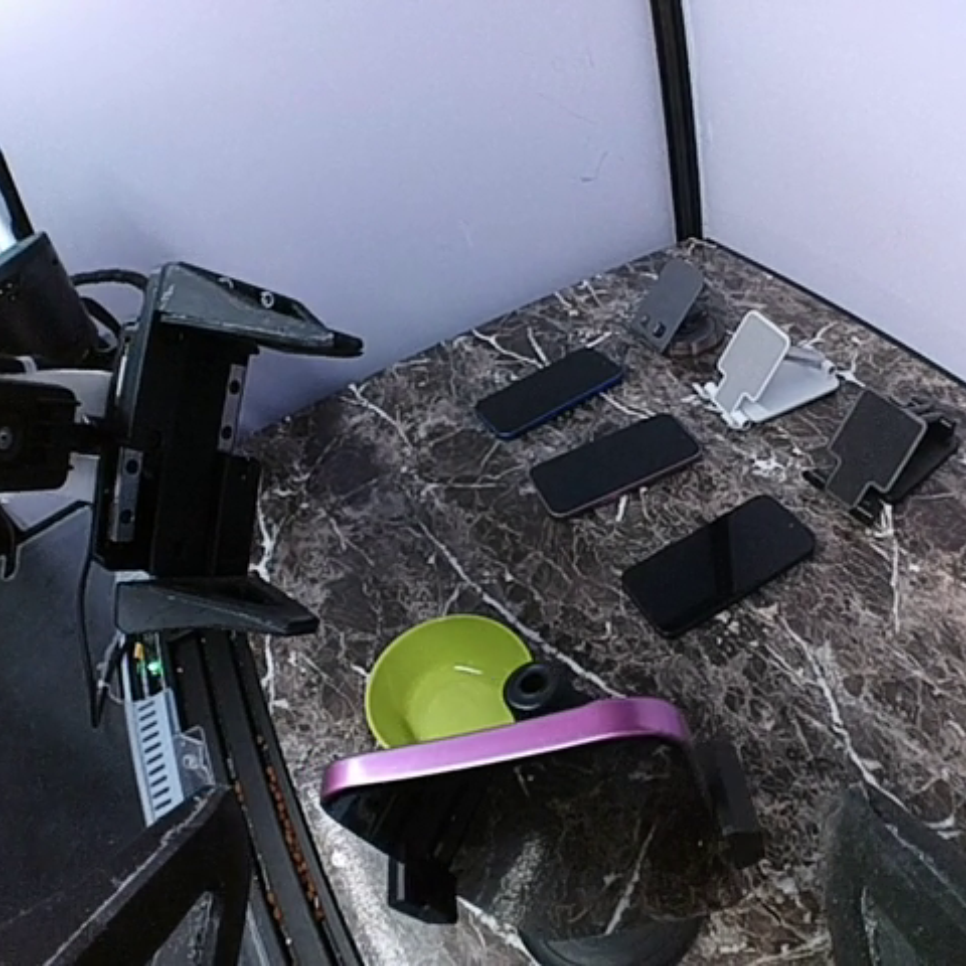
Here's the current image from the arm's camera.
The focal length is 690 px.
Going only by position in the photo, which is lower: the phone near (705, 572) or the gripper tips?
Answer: In the photo, the gripper tips appear lower than the phone near (705, 572).
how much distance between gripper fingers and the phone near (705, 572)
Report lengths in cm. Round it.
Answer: That's about 43 cm.
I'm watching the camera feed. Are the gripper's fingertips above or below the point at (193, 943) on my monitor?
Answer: The gripper's fingertips appear above the point at (193, 943) in the picture.
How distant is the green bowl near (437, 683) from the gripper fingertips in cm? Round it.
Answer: Distance is 39 cm.
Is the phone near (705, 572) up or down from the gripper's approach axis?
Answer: To aim directly at the phone near (705, 572), the end effector must shift, in its own frame, down.
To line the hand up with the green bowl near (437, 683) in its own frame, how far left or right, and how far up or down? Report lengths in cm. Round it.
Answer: You'd move 7 cm to the left and 24 cm down.
